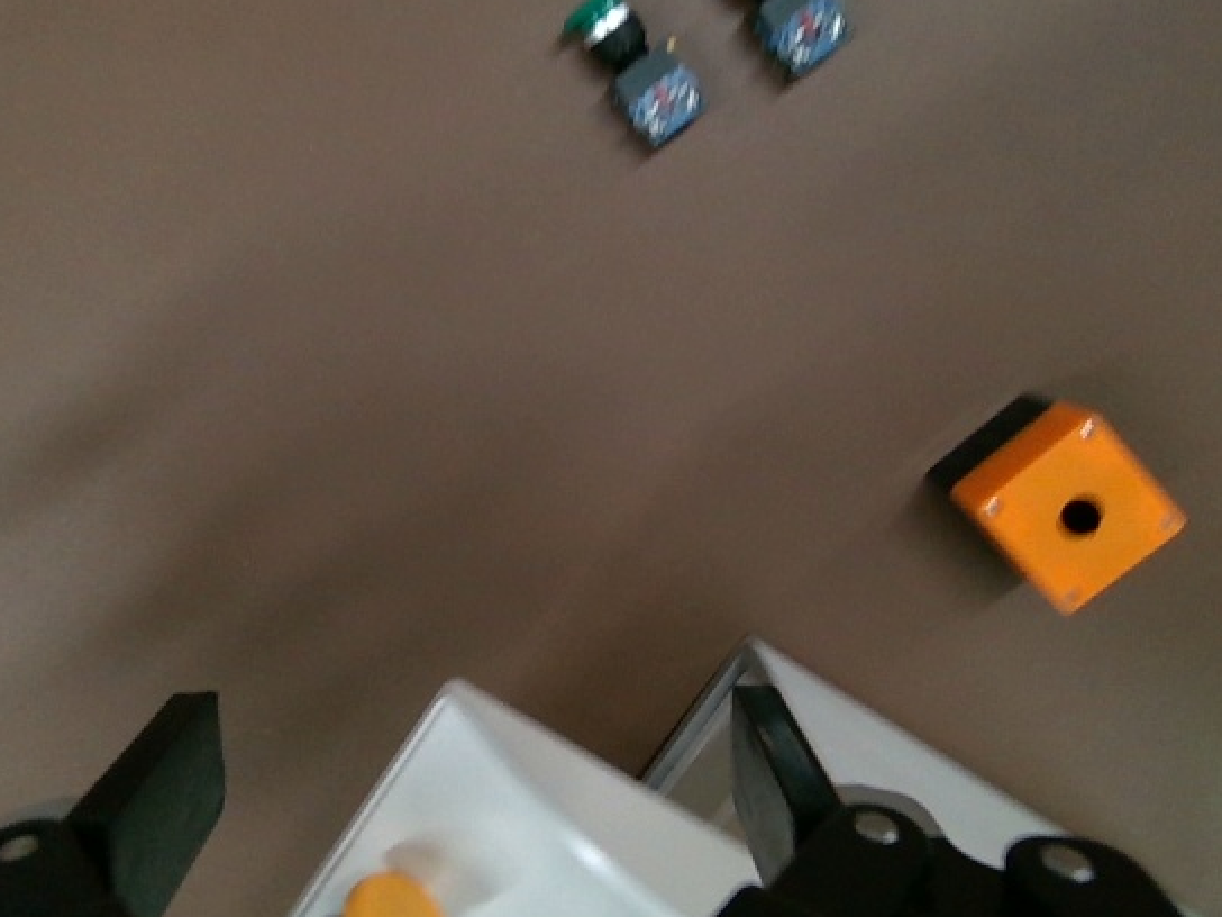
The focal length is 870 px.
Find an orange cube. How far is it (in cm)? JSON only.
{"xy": [1063, 500], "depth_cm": 43.0}
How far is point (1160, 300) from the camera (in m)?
0.47
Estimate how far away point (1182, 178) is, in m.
0.46
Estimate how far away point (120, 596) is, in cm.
52.2
